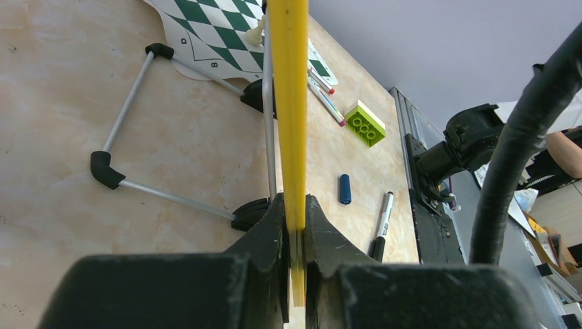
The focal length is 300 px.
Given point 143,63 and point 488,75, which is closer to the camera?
point 143,63

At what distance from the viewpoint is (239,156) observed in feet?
0.890

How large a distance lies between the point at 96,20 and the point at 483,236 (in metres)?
0.308

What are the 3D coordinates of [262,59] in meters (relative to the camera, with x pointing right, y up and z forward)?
(-0.044, 0.139, 0.393)

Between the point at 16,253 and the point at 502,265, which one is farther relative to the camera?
the point at 502,265

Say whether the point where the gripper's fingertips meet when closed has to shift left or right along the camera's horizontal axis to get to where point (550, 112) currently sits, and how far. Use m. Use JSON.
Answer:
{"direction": "right", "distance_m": 0.058}

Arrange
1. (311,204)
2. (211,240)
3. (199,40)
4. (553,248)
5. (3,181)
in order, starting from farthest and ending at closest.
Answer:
(553,248)
(199,40)
(211,240)
(3,181)
(311,204)

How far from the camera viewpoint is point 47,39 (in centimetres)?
20.6

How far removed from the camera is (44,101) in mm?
183

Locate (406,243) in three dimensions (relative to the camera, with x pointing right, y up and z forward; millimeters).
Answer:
(147, -105, 392)

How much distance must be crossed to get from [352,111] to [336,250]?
0.397 m

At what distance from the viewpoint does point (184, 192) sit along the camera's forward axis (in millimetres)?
215

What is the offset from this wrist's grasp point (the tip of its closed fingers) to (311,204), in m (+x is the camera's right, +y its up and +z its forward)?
(0.007, 0.003, -0.025)

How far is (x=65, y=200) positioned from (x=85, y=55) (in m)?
0.121

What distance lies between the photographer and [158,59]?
27.0 centimetres

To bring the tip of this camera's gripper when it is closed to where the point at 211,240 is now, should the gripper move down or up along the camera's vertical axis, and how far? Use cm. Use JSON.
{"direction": "down", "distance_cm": 3.4}

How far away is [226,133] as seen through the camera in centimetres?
27.7

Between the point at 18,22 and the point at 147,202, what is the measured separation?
152mm

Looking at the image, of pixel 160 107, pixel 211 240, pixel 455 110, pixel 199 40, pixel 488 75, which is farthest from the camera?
pixel 455 110

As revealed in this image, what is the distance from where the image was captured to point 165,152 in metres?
0.222

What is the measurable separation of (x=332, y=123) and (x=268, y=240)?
0.367 metres

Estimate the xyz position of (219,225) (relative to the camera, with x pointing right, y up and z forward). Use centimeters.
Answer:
(-5.7, -4.5, 21.9)

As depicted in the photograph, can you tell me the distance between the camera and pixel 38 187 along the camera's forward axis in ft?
0.517

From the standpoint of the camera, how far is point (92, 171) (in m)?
0.178

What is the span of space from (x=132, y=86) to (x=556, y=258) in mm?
4013

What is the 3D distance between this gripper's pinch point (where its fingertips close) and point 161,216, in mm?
100
